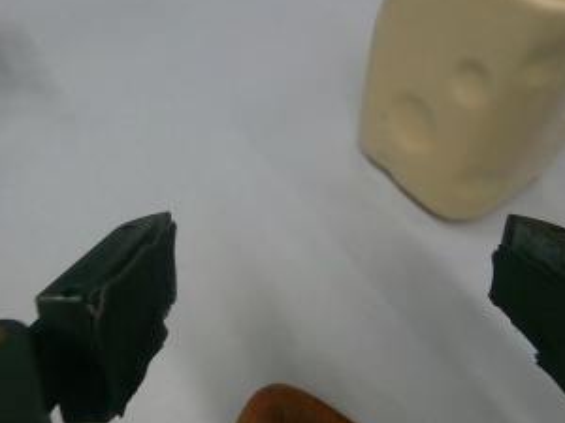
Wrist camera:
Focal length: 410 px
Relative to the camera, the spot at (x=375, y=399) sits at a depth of 15.3 centimetres.
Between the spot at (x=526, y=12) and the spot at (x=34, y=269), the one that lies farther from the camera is the spot at (x=34, y=269).
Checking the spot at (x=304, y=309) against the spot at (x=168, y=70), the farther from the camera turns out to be the spot at (x=168, y=70).
